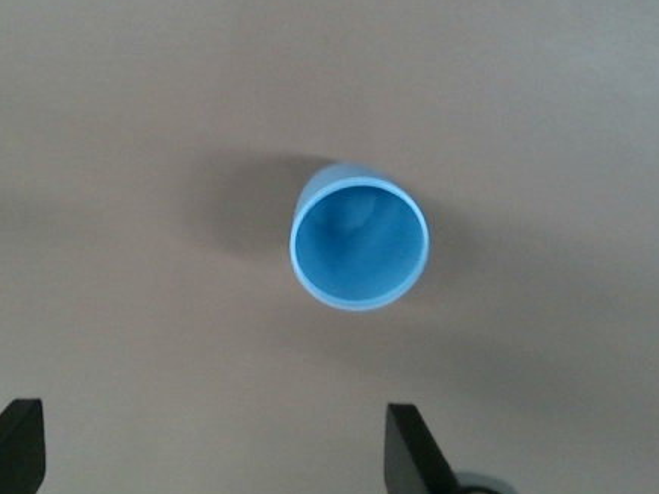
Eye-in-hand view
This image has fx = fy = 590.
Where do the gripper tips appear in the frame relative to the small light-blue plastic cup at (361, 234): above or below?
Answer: Below.
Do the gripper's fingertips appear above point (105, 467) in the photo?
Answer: Yes.
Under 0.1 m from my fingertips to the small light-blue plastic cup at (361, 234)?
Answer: No.
